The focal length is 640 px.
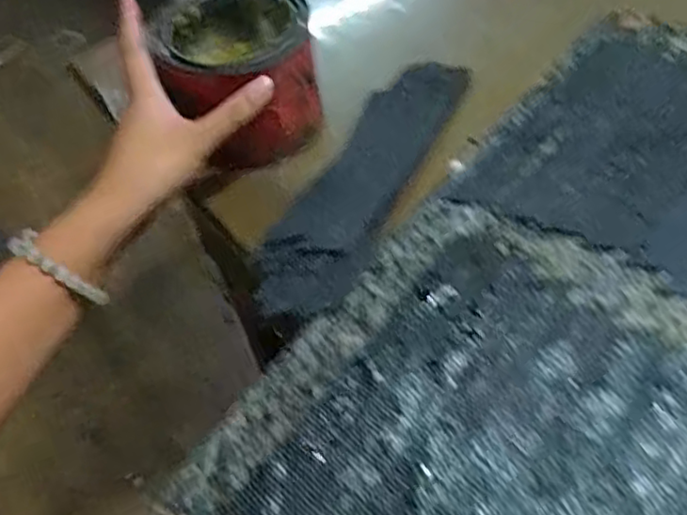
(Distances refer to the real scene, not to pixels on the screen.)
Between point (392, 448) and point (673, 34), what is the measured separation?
400 millimetres

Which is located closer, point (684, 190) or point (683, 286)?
point (683, 286)

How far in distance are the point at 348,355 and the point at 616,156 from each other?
22.5 cm

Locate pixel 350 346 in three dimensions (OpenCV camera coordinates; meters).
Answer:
(0.004, 0.049, 0.356)

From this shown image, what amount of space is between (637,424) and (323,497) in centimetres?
15.8

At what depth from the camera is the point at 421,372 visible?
33.9 cm

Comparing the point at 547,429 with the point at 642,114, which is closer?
the point at 547,429

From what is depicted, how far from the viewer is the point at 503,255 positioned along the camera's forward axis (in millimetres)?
384

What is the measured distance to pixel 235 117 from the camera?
0.39 metres

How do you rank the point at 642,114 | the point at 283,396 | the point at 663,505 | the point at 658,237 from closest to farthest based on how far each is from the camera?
the point at 663,505
the point at 283,396
the point at 658,237
the point at 642,114

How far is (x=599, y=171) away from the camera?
416mm

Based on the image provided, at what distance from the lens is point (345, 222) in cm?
40.4

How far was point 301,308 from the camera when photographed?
0.38 metres

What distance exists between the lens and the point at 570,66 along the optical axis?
485 millimetres

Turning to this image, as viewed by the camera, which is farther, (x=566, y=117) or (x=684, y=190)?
(x=566, y=117)

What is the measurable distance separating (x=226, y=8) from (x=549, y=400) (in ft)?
1.10

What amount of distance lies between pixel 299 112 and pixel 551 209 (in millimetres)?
170

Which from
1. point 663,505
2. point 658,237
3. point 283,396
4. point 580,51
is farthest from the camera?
point 580,51

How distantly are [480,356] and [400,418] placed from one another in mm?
55

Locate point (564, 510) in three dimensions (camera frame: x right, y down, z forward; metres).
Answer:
(0.101, 0.116, 0.295)

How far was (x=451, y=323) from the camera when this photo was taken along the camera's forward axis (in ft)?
1.16

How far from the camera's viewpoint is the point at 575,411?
32.2 centimetres

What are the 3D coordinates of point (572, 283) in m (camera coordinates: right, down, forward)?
(0.132, 0.015, 0.370)
